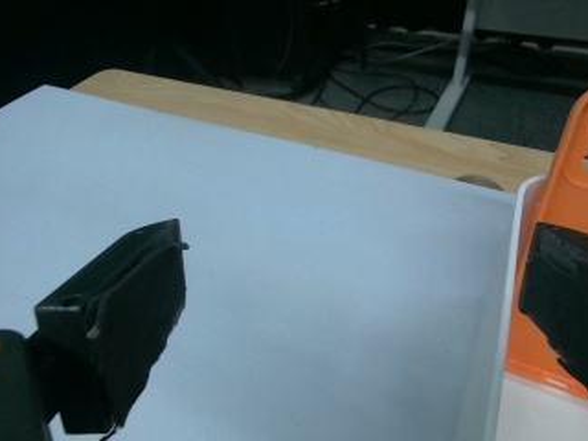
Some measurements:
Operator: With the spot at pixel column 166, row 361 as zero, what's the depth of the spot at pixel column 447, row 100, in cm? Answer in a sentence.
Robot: The depth of the spot at pixel column 447, row 100 exceeds that of the spot at pixel column 166, row 361 by 123.4 cm.
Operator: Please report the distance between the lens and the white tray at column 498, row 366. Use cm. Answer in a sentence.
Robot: The depth of the white tray at column 498, row 366 is 13.5 cm.
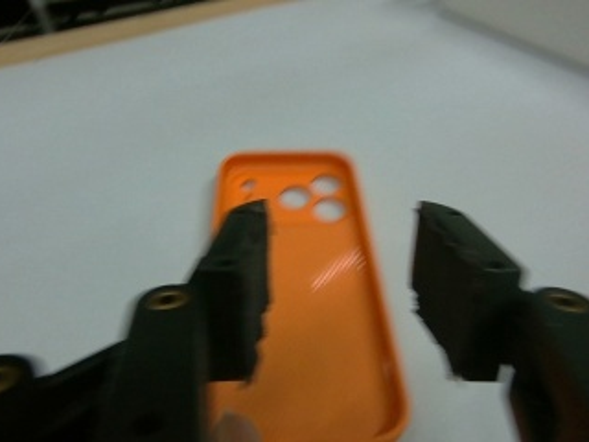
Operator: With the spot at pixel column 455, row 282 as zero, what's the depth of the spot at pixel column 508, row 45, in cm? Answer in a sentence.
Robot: The depth of the spot at pixel column 508, row 45 exceeds that of the spot at pixel column 455, row 282 by 29.3 cm.
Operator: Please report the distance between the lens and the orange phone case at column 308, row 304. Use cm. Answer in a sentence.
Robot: The depth of the orange phone case at column 308, row 304 is 17.7 cm.
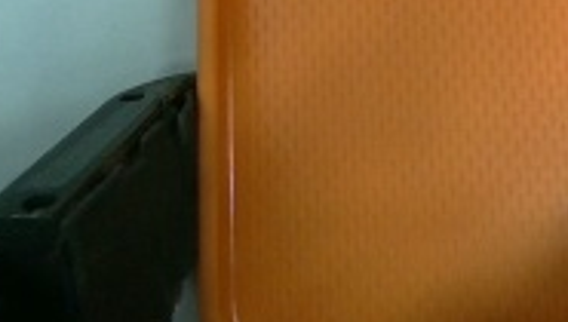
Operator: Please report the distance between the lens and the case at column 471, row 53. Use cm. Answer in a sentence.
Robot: The depth of the case at column 471, row 53 is 8.7 cm.
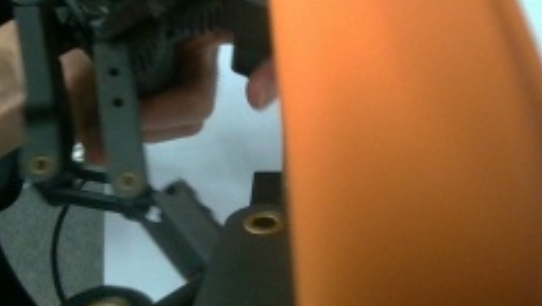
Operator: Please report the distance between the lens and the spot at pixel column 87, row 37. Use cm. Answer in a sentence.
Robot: The depth of the spot at pixel column 87, row 37 is 15.5 cm.
